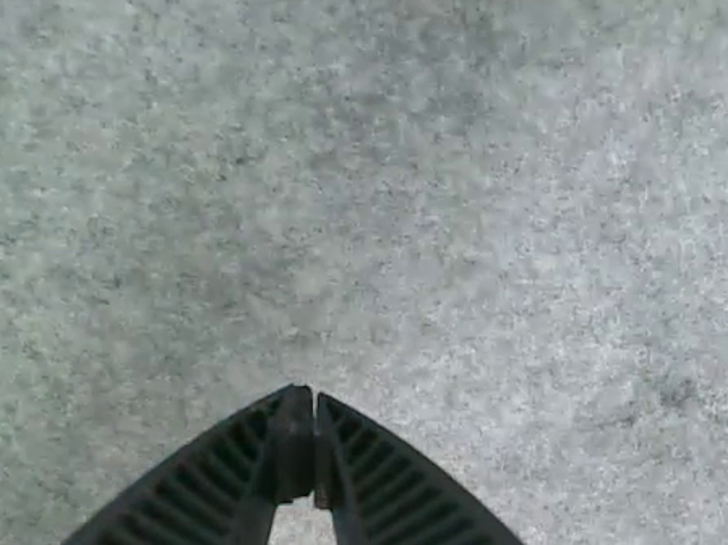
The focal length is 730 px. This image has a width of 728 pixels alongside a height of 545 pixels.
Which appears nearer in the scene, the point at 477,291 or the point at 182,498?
the point at 182,498

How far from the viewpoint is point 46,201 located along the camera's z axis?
22.8cm

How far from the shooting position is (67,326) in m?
0.238

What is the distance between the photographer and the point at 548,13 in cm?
23.0

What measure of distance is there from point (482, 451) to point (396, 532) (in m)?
0.176

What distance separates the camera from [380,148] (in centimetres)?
23.4

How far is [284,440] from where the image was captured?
120 millimetres

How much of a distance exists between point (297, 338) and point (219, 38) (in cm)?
9.8

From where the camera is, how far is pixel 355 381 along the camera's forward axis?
0.830 ft

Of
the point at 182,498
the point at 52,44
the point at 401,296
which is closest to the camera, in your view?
the point at 182,498

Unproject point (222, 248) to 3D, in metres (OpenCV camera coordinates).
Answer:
(-0.046, -0.008, 0.237)

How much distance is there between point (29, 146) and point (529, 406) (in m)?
0.187

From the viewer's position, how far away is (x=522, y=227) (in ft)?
0.807

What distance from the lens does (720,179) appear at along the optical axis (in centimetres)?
24.9

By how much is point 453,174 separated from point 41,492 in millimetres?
177

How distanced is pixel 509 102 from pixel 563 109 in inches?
0.70

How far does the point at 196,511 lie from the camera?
99 millimetres

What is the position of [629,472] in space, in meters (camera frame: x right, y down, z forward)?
(0.100, 0.075, 0.273)

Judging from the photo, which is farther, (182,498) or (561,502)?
(561,502)

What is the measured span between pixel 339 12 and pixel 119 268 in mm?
106

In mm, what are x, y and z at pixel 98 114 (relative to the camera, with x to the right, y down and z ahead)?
(-81, -48, 224)

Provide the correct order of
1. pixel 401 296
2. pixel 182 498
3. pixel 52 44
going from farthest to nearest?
pixel 401 296
pixel 52 44
pixel 182 498
